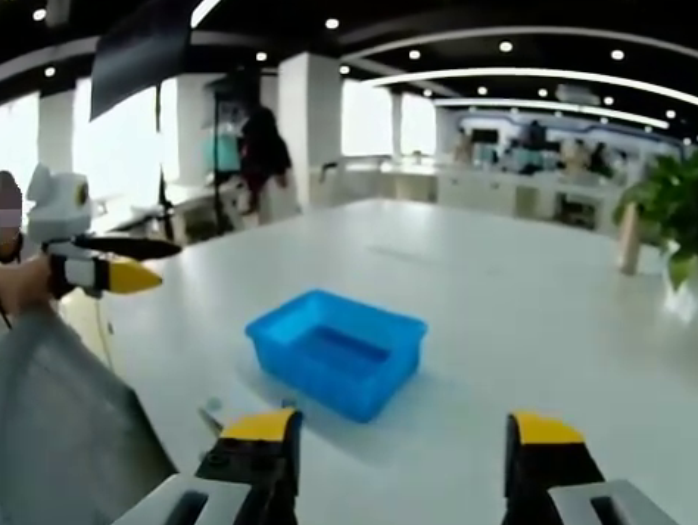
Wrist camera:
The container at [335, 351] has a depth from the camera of 14 inches.
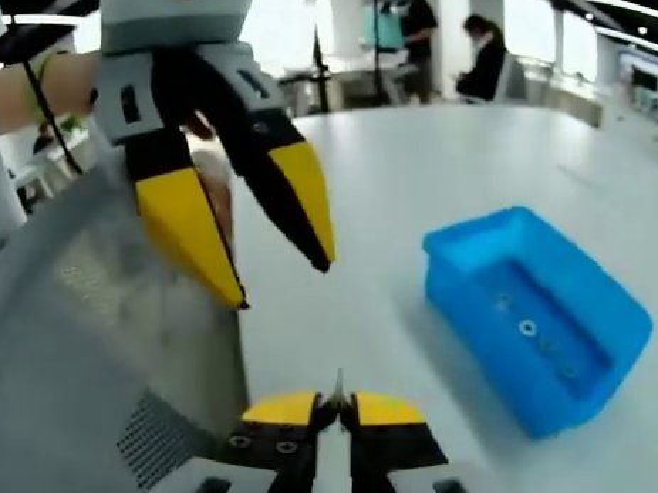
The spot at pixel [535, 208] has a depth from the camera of 13 inches.
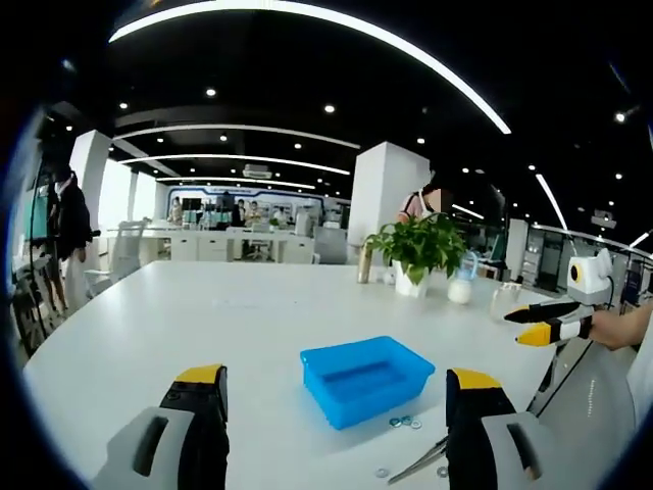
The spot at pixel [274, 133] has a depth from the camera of 124 inches.
